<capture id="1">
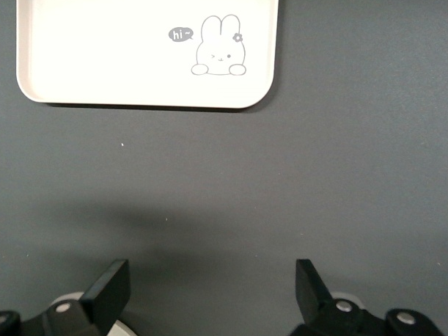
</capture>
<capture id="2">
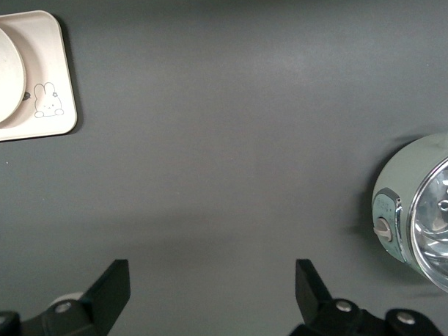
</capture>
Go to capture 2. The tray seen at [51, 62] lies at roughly 0.532 m from the camera.
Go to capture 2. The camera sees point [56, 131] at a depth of 0.552 m.
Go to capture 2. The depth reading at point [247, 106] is 0.523 m.
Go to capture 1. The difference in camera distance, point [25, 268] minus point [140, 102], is 0.050 m.
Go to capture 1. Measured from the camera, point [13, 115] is 0.361 m away.
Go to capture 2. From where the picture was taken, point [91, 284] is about 0.605 m away.
